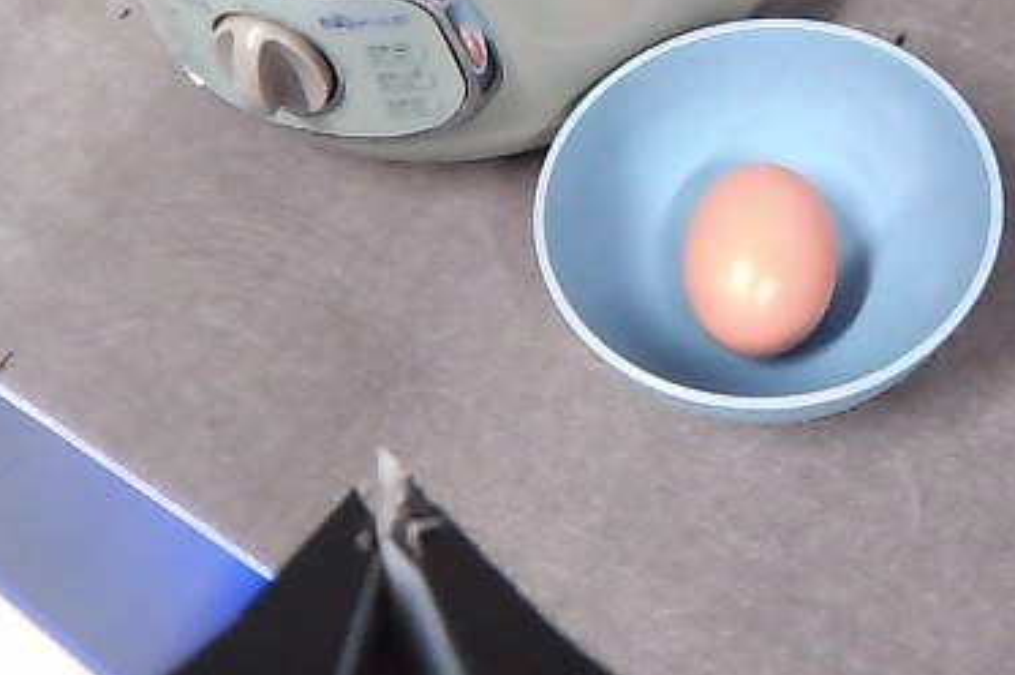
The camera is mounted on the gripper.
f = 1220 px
| the brown egg grasp width (m) | 0.042 |
| the plate width estimate (m) | 0.119 |
| the plate camera depth (m) | 0.370 |
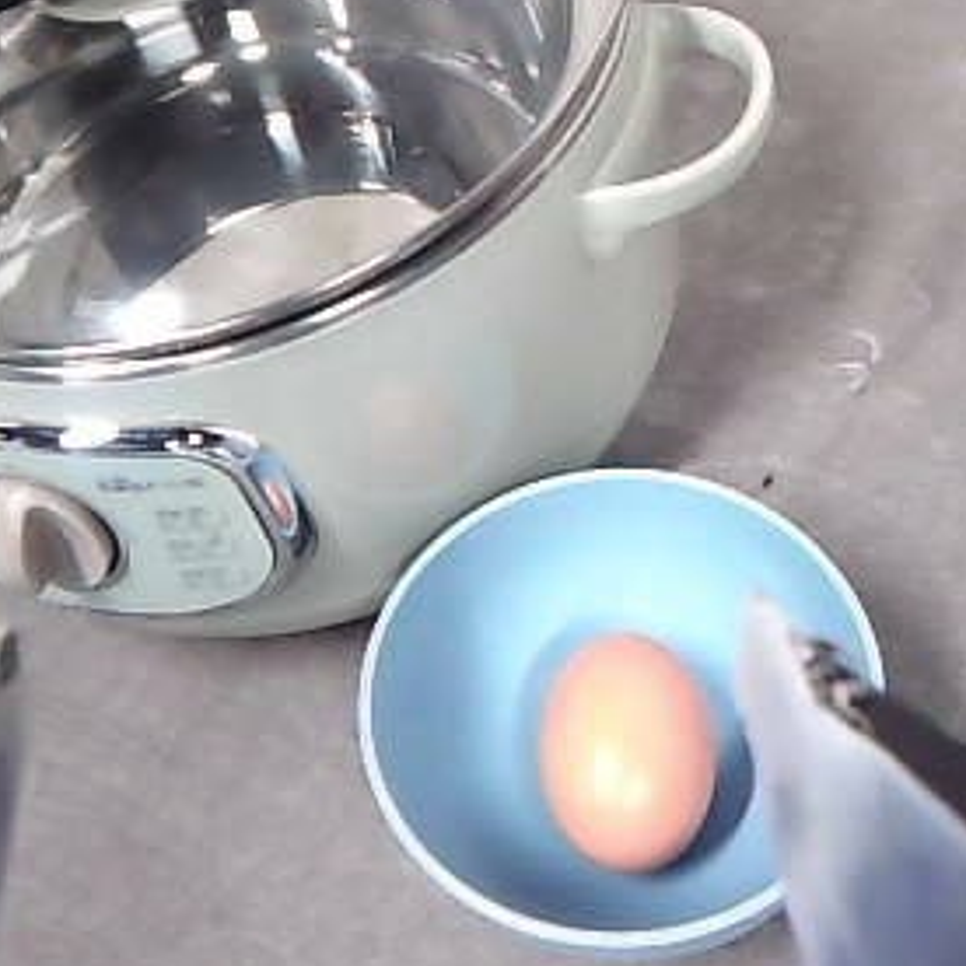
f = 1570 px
| the egg grasp width (m) | 0.041 |
| the plate camera depth (m) | 0.399 |
